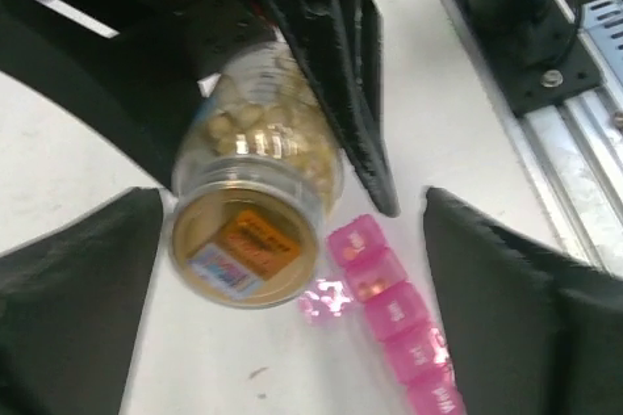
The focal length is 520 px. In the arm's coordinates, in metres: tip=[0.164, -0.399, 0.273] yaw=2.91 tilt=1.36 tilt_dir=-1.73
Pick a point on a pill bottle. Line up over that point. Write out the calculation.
Pill bottle: pixel (258, 170)
Spot straight below the gripper: (290, 201)
Error right in the image ≈ 0.002 m
Error up in the image ≈ -0.001 m
Image right, in the arm's axes = (cos(yaw), sin(yaw)) = (cos(2.91), sin(2.91)) = (-0.973, 0.230)
Image up, in the arm's axes = (-sin(yaw), cos(yaw)) = (-0.230, -0.973)
Move = error right × image right + error up × image up = 0.002 × (-0.973, 0.230) + (-0.001) × (-0.230, -0.973) = (-0.002, 0.001) m
New position = tip + move = (0.164, -0.399) + (-0.002, 0.001) = (0.162, -0.398) m
Distance to move = √((-0.002)² + 0.001²) = 0.002 m
Lined up before moving (within 0.02 m)? 0.002 < 0.02, so yes
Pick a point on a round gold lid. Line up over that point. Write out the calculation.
Round gold lid: pixel (243, 248)
Spot straight below the gripper: (290, 201)
Error right in the image ≈ -0.004 m
Error up in the image ≈ -0.018 m
Image right, in the arm's axes = (cos(yaw), sin(yaw)) = (cos(2.91), sin(2.91)) = (-0.973, 0.230)
Image up, in the arm's axes = (-sin(yaw), cos(yaw)) = (-0.230, -0.973)
Move = error right × image right + error up × image up = -0.004 × (-0.973, 0.230) + (-0.018) × (-0.230, -0.973) = (0.008, 0.017) m
New position = tip + move = (0.164, -0.399) + (0.008, 0.017) = (0.172, -0.382) m
Distance to move = √(0.008² + 0.017²) = 0.019 m
Lined up before moving (within 0.02 m)? 0.019 < 0.02, so yes
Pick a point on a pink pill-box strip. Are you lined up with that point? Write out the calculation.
Pink pill-box strip: pixel (401, 325)
Spot straight below the gripper: (290, 201)
Error right in the image ≈ -0.005 m (as if seen from straight overhead; perspective puts the point's pixel right of the landing spot)
Error up in the image ≈ -0.005 m
Image right, in the arm's axes = (cos(yaw), sin(yaw)) = (cos(2.91), sin(2.91)) = (-0.973, 0.230)
Image up, in the arm's axes = (-sin(yaw), cos(yaw)) = (-0.230, -0.973)
Move = error right × image right + error up × image up = -0.005 × (-0.973, 0.230) + (-0.005) × (-0.230, -0.973) = (0.006, 0.004) m
New position = tip + move = (0.164, -0.399) + (0.006, 0.004) = (0.170, -0.395) m
Distance to move = √(0.006² + 0.004²) = 0.007 m
Lined up (within 0.02 m)? 0.007 < 0.02, so yes
